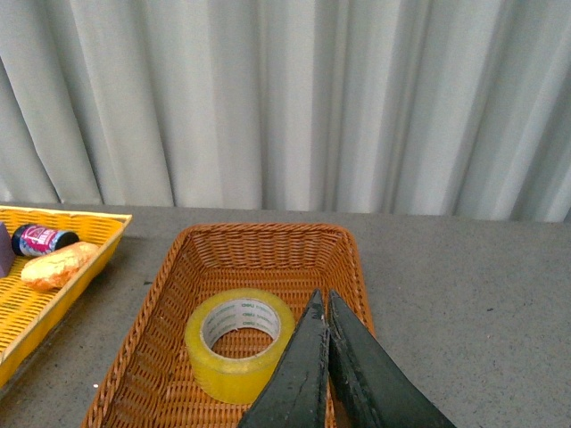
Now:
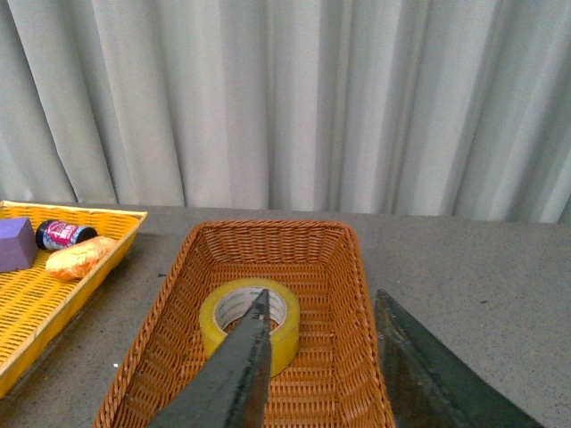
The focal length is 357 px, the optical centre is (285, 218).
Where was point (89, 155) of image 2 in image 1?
[71, 154]
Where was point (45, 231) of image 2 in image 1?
[22, 236]
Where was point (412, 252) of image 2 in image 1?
[413, 255]
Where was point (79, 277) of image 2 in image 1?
[58, 287]
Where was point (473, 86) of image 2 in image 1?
[478, 79]
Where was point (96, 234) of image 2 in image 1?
[78, 239]
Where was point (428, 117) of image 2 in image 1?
[430, 112]
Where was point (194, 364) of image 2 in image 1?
[180, 384]
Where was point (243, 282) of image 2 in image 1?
[233, 293]
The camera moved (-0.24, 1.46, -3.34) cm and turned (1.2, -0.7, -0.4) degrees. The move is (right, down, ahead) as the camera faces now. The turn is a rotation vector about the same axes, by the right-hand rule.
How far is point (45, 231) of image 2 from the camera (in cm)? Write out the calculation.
In image 1: (22, 236)
Lens distortion: small
Without the rotation = (22, 236) rotated by (-1.2, 0.7, 0.4) degrees = (28, 242)
Parallax in x = 28 − 45 = -17 px
Pixels from centre = 28 − 285 = -257 px
Depth = (focal length × move right − pixels from centre × move ahead) / parallax = (357 × (-0.24) − (-257) × (-3.34)) / (-17) = (-85.68 − 858.38) / (-17) = -944.06 / (-17) = 55.5 cm
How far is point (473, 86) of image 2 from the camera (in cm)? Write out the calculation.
In image 1: (478, 79)
Lens distortion: small
Without the rotation = (478, 79) rotated by (-1.2, 0.7, 0.4) degrees = (483, 88)
Parallax in x = 483 − 473 = 10 px
Pixels from centre = 483 − 285 = 198 px
Depth = (focal length × move right − pixels from centre × move ahead) / parallax = (357 × (-0.24) − 198 × (-3.34)) / 10 = (-85.68 − (-661.32)) / 10 = 575.64 / 10 = 57.6 cm
